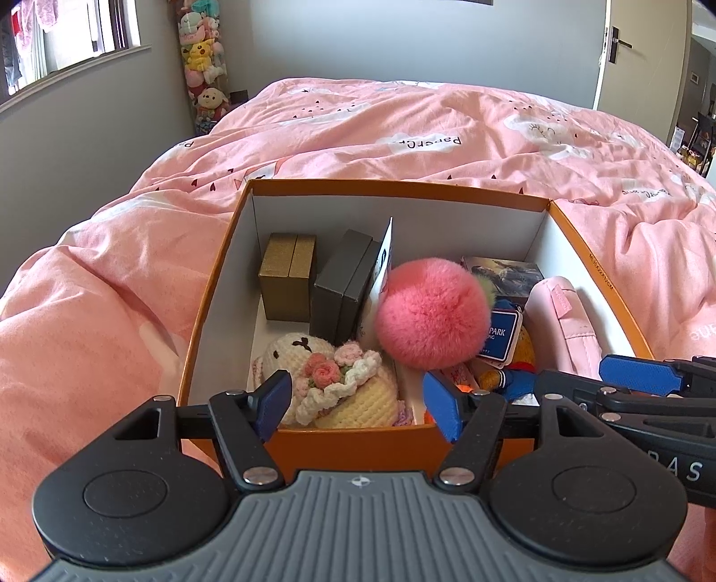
The width of the fluffy pink pom-pom @ x=433, y=312 is 8cm.
Along the camera's viewing axis, the fluffy pink pom-pom @ x=433, y=312 is 21cm out.
